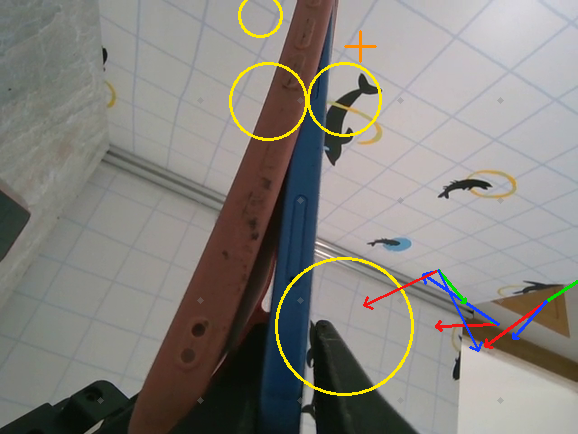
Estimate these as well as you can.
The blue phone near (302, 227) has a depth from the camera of 78 millimeters.
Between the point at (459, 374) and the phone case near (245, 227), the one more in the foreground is the phone case near (245, 227).
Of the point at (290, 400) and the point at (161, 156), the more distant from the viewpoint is the point at (161, 156).
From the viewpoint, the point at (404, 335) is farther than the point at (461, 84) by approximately 441 millimeters.
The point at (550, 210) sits 549 millimeters from the camera.
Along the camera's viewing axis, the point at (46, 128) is 417 millimeters out.
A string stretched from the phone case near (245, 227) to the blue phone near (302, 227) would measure 13 millimeters.
